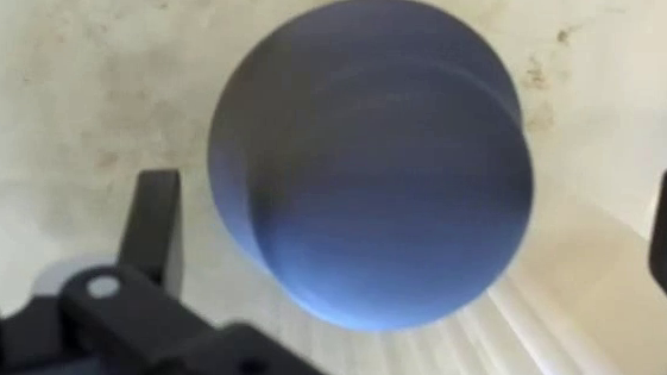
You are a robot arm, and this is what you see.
Can you tell me which is farther away, the surface at (x=551, y=138) or the surface at (x=90, y=367)?
Options: the surface at (x=90, y=367) | the surface at (x=551, y=138)
the surface at (x=551, y=138)

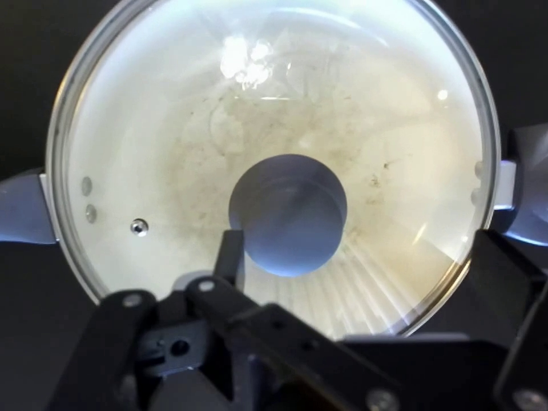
Can you tell me which is farther away, the surface at (x=140, y=76) or the surface at (x=323, y=148)?
Options: the surface at (x=323, y=148) | the surface at (x=140, y=76)
the surface at (x=323, y=148)

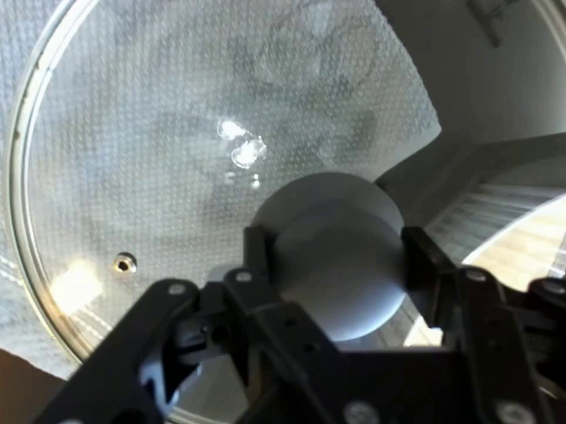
Can you tell me which is farther away, the surface at (x=507, y=171) or the surface at (x=345, y=253)?
Options: the surface at (x=345, y=253) | the surface at (x=507, y=171)
the surface at (x=507, y=171)

